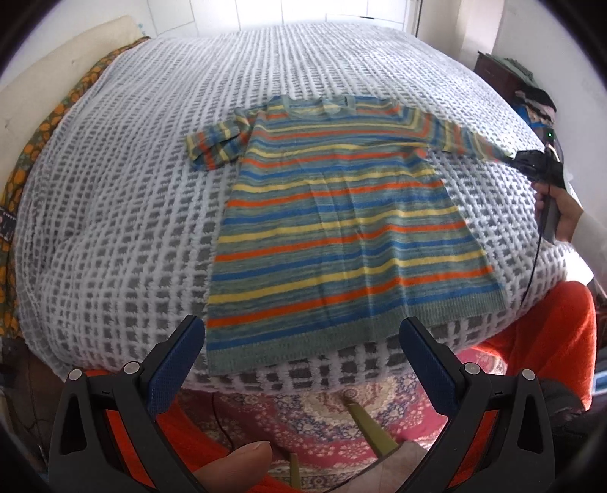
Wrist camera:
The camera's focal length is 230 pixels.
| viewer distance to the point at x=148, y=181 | 38 centimetres |
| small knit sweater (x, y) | x=341, y=227 |
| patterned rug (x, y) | x=326, y=409 |
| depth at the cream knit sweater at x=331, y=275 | no cream knit sweater in view |
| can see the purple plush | no |
